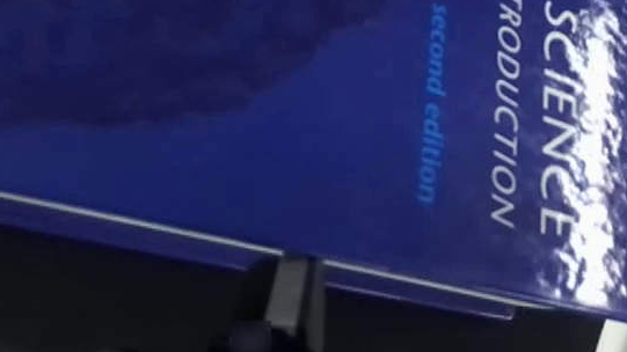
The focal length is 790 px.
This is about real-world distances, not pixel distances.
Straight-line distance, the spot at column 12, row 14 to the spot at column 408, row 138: 84 millimeters.
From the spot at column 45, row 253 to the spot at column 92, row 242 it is 10 millimeters.
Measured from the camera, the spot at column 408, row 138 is 178 millimeters away.
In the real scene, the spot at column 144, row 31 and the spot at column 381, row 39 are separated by 53 millimeters, point to point.
